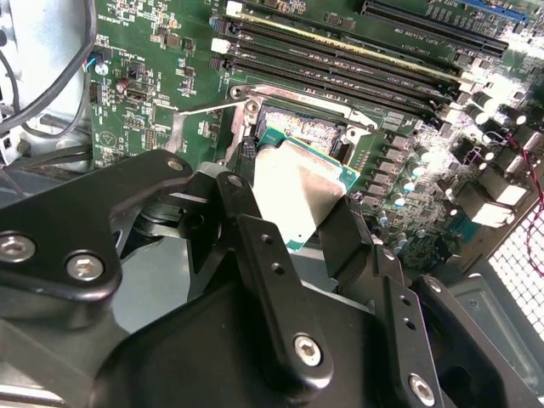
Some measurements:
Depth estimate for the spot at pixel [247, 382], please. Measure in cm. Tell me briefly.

The camera is 6 cm from the spot at pixel [247, 382].

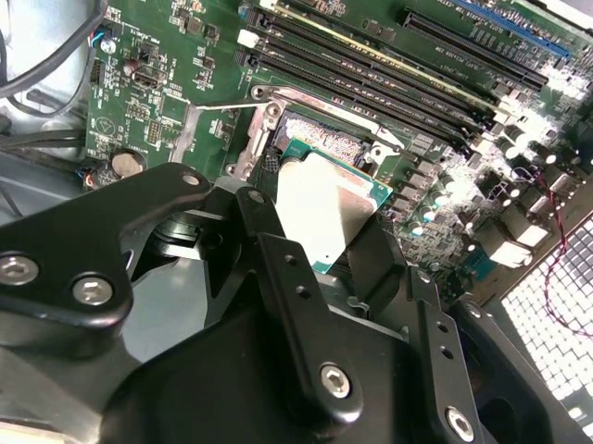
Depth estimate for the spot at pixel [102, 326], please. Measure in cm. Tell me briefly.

The camera is 6 cm from the spot at pixel [102, 326].

